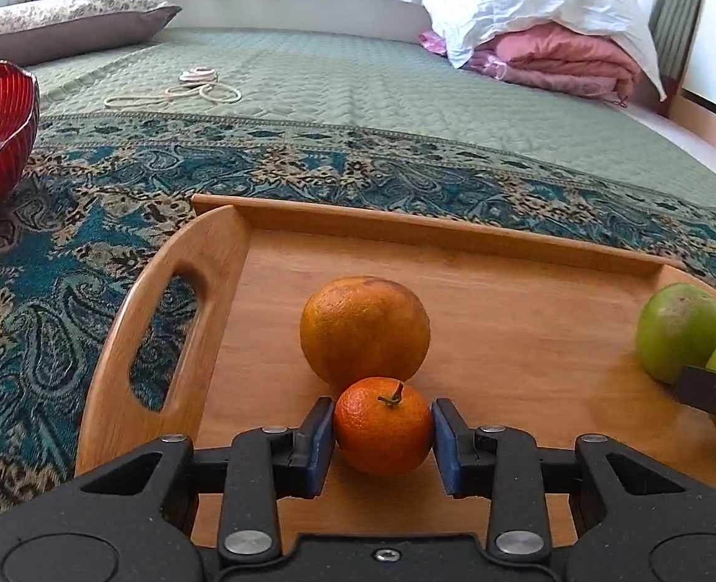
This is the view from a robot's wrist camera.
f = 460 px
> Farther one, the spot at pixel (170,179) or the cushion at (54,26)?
The cushion at (54,26) is more distant.
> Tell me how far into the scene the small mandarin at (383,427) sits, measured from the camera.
Around 131 mm.
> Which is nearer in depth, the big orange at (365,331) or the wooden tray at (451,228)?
That would be the big orange.
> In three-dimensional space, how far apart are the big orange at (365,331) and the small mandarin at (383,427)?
Estimated: 40 mm.
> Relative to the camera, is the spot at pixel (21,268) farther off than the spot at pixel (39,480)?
Yes.
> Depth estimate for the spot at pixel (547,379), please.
Maybe 215 mm.
